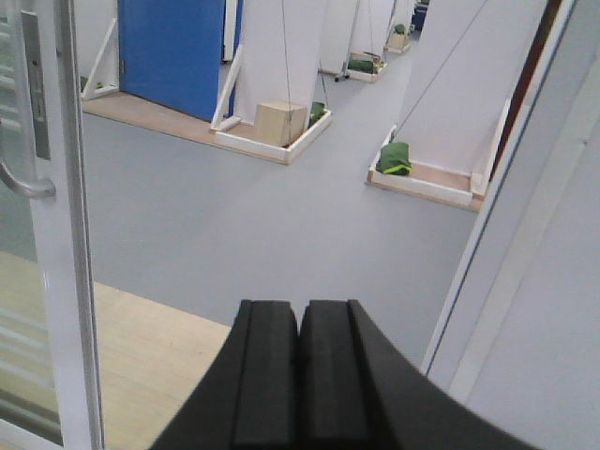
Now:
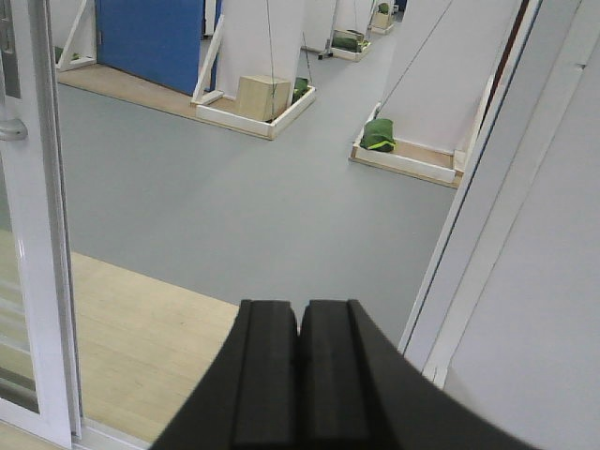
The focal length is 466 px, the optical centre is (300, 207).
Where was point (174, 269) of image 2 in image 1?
[193, 298]
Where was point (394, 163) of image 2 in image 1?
[410, 186]
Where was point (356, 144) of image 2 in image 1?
[372, 168]
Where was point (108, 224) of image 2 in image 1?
[129, 253]
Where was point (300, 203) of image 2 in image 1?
[316, 229]
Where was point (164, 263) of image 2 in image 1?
[183, 292]
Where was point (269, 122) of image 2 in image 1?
[286, 147]
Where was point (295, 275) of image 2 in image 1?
hidden
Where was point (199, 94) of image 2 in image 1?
[217, 120]
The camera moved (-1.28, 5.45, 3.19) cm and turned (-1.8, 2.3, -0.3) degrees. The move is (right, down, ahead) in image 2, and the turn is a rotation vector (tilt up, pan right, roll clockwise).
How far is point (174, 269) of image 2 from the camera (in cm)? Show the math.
Same point in image 1: (193, 298)
Lens distortion: small
Without the rotation = (193, 298) rotated by (1.8, -2.3, 0.3) degrees = (173, 283)
Disparity in y = 283 − 269 = 14 px
Pixels from centre = 283 − 207 = 76 px
Depth = (focal length × move down − pixels from centre × move ahead) / disparity = (466 × 5.45 − 76 × 3.19) / 14 = (2539.7 − 242.44) / 14 = 2297.26 / 14 = 164.1 cm
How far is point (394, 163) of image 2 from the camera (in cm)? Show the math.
Same point in image 1: (410, 186)
Lens distortion: small
Without the rotation = (410, 186) rotated by (1.8, -2.3, 0.3) degrees = (391, 172)
Disparity in y = 172 − 163 = 9 px, too small to triangulate
Depth ≈ 282.2 cm
